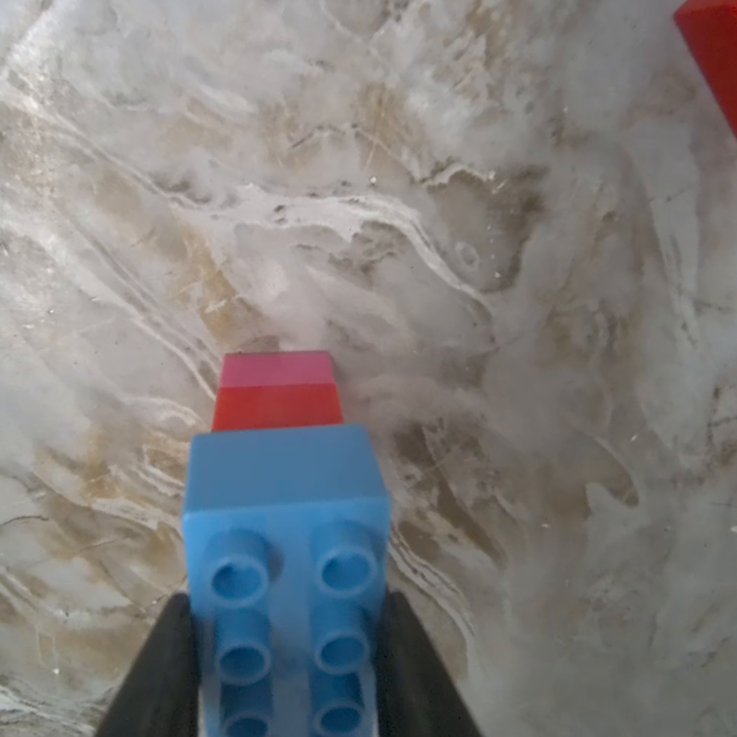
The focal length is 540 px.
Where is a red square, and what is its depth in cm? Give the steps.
Pixel: (277, 410)
Opposite edges: (216, 409), (339, 402)
Size in pixels = √((339 - 216)² + (409 - 402)²) = 123 px
Actual size ≈ 3.1 cm
Distance from the camera = focal length × actual size / size in pixels = 540 × 3.1 / 123 = 13.6 cm
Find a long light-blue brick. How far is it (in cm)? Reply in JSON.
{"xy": [287, 504], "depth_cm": 8.3}
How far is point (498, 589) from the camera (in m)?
0.197
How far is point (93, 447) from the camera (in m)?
0.169
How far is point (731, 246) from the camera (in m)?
0.155
